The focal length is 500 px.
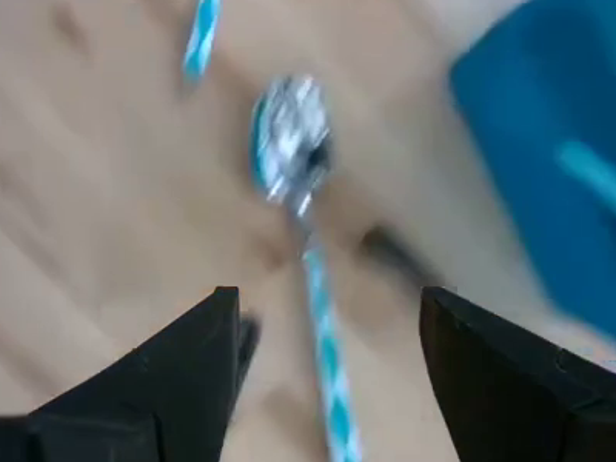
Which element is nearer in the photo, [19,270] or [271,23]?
[19,270]

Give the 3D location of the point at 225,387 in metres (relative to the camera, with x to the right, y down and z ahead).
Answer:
(-0.015, 0.028, 0.090)

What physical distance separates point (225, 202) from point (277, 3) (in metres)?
0.105

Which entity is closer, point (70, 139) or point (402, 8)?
point (70, 139)

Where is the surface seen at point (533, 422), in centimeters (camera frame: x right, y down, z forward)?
(3.1, 2.7, 7.0)

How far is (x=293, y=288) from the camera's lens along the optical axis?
0.261m

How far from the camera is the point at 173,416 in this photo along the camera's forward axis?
0.061 m

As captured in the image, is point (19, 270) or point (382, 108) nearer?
point (19, 270)

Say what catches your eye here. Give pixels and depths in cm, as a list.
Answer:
- blue-handled spoon (301, 216): 25.9 cm

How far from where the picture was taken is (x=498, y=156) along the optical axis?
0.265m

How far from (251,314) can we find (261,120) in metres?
0.097

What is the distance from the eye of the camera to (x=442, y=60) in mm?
278

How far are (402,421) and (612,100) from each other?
0.226 metres

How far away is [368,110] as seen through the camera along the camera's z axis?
10.57 inches

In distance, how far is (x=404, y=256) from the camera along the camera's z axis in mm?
272

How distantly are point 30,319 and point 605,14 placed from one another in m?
0.350

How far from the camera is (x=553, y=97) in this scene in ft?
0.963

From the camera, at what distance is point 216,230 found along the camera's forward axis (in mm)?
251
